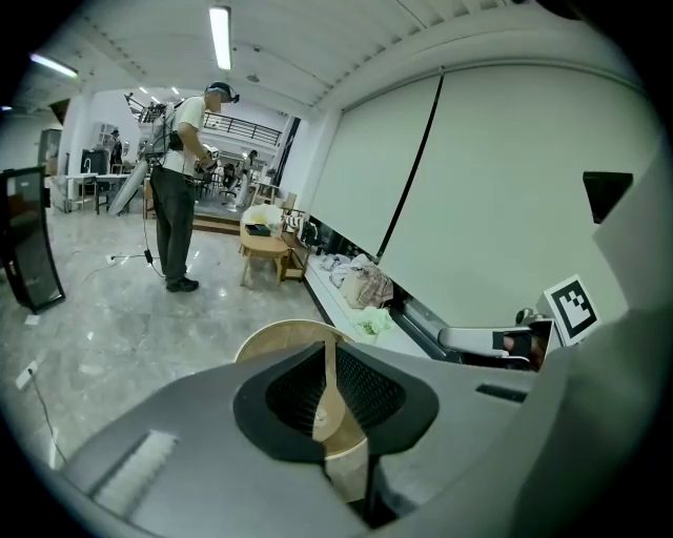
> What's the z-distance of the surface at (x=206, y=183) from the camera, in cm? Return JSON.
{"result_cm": 351.6}
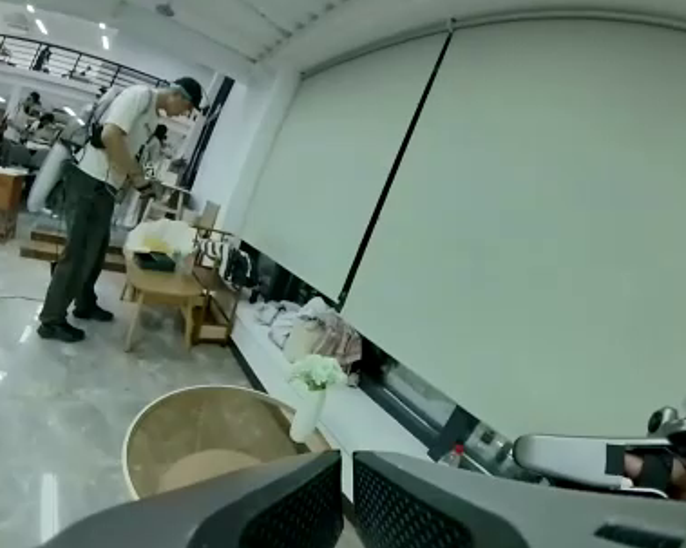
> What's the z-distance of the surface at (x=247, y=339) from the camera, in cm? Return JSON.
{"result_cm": 182.7}
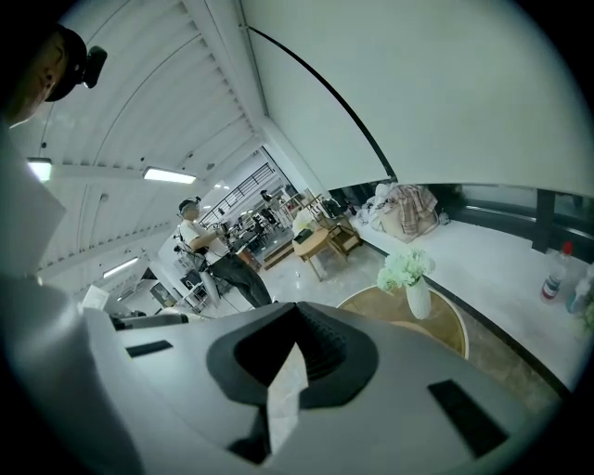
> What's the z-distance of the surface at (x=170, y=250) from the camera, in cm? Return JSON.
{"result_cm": 379.4}
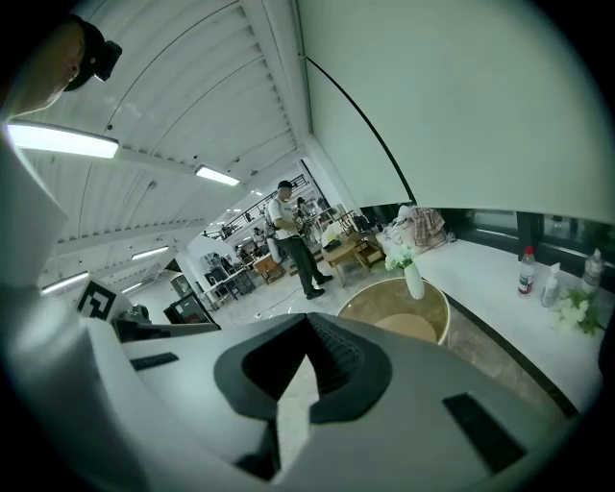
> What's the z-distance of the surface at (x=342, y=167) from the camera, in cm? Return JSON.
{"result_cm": 226.2}
